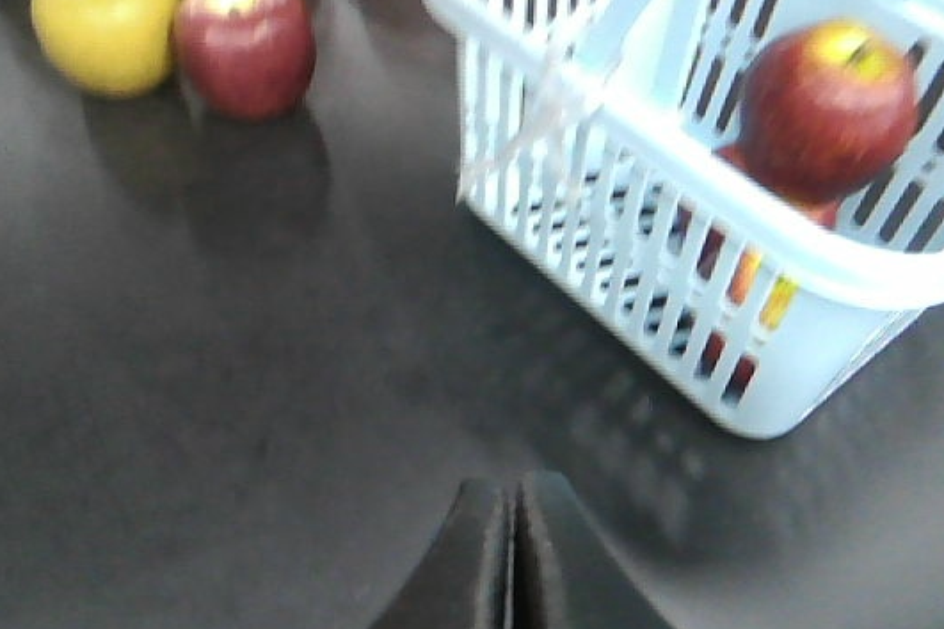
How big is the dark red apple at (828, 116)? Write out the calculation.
Physical span ≈ 7.5 cm
Edge pixels: (828, 22), (828, 199)
Span in the image = 199 - 22 = 177 px
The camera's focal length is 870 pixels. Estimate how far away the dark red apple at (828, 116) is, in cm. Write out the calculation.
Distance = focal length * physical span / span in the image = 870 * 7.5 / 177 = 36.9 cm
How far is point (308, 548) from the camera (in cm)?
36.1
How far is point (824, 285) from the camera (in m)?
0.290
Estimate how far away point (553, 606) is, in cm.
8.2
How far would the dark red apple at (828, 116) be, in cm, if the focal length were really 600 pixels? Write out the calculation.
Distance = focal length * physical span / span in the image = 600 * 7.5 / 177 = 25.4 cm
